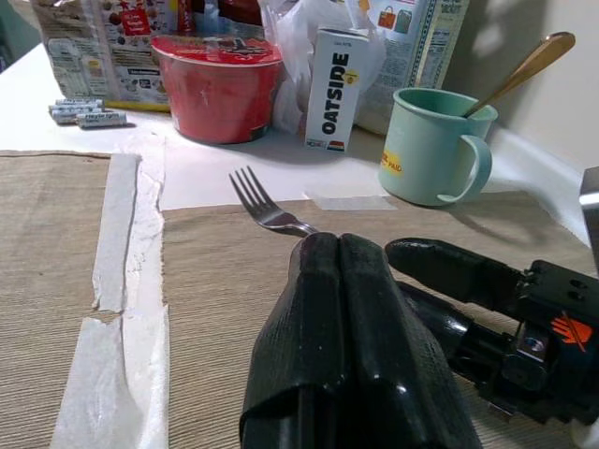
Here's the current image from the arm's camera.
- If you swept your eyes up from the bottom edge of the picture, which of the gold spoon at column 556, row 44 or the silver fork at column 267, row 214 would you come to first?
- the silver fork
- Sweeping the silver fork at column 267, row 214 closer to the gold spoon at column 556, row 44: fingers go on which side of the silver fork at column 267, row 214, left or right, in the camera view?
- left
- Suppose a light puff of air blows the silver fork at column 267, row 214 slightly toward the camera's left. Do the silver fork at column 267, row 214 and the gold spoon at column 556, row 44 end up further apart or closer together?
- further apart
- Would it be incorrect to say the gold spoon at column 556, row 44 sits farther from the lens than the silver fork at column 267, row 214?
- yes
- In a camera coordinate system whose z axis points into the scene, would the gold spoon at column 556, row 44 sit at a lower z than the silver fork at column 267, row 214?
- yes
